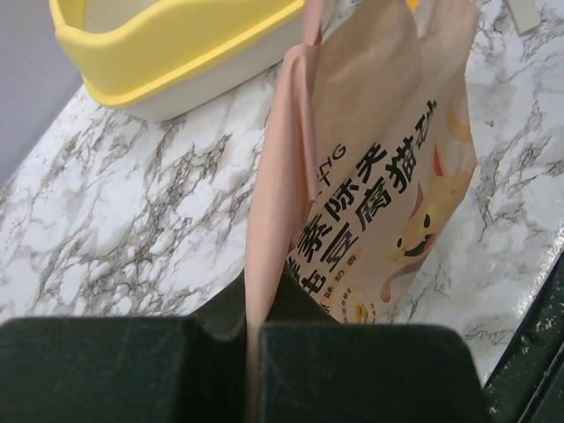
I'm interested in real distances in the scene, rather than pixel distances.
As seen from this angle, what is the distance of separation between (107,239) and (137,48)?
0.814 ft

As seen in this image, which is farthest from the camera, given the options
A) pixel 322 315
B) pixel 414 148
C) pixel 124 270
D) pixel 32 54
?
pixel 32 54

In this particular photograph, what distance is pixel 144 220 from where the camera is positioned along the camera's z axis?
458 millimetres

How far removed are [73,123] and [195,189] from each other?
287 millimetres

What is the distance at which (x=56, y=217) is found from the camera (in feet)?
1.680

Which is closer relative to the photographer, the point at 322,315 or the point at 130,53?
the point at 322,315

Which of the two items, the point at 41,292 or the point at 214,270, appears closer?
the point at 214,270

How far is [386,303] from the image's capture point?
0.859 feet

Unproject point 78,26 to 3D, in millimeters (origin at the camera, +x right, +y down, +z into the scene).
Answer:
(-277, -254, 459)

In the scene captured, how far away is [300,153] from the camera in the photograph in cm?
9.4

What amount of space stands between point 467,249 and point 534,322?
0.080 meters

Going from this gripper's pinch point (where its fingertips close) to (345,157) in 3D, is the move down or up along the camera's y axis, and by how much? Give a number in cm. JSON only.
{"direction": "up", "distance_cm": 4.6}

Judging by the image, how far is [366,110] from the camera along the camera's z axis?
0.157 metres

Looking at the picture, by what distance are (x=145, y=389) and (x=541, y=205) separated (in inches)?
15.10

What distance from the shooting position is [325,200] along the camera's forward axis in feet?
0.529

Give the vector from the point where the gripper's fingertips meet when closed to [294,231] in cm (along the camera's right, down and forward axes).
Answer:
(0.9, -1.4, -5.4)

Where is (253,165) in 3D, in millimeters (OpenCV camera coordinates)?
(-39, -63, 431)

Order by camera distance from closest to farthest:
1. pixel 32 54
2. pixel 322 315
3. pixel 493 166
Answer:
pixel 322 315 < pixel 493 166 < pixel 32 54

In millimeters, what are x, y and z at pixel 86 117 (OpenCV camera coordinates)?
(-324, -161, 560)

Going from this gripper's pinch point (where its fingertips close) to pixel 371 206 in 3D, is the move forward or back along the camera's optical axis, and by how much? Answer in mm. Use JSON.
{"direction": "forward", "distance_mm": 43}

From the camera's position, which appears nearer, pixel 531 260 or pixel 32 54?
pixel 531 260

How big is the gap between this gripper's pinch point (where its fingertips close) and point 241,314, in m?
0.066

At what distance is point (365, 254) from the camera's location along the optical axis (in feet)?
0.692

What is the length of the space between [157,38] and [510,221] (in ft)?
1.330

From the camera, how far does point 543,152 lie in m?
0.331

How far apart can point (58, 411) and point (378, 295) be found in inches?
9.39

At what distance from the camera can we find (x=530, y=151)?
0.336 metres
